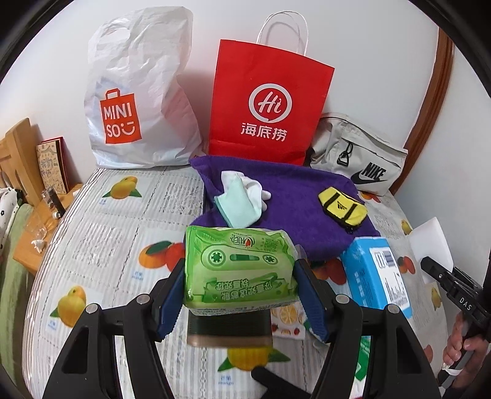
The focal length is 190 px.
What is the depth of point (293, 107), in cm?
32.7
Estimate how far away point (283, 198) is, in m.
0.37
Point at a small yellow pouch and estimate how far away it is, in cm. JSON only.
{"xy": [342, 210], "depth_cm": 34.8}
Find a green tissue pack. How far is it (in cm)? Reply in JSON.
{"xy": [238, 267], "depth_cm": 9.7}
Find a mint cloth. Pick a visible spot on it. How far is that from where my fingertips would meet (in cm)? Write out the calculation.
Where the fingertips would meet: pixel (242, 262), depth ≈ 13.1 cm
Mint cloth: pixel (236, 204), depth ≈ 28.8 cm
Ahead = object depth - fingertip depth = 28.8 - 13.1 = 15.7 cm
Right of the fingertips ≈ -0.8 cm
Down from the fingertips ≈ -4.8 cm
Straight-line distance = √(ahead² + right² + down²) = √(15.7² + (-0.8)² + (-4.8)²) = 16.4 cm
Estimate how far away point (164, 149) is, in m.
0.33
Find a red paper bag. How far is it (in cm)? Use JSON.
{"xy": [267, 104], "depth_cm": 32.5}
